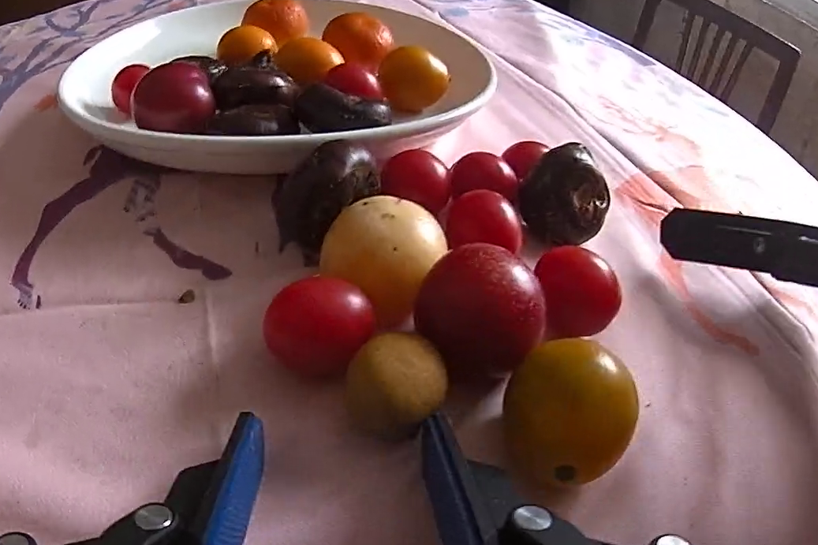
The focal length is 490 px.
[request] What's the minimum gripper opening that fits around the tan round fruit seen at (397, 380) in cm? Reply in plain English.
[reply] I'd estimate 2.6 cm.
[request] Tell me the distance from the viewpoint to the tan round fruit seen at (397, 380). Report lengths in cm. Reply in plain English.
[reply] It's 11.8 cm away.
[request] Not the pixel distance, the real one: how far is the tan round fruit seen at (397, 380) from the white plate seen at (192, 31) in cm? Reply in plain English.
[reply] Close to 32.5 cm.
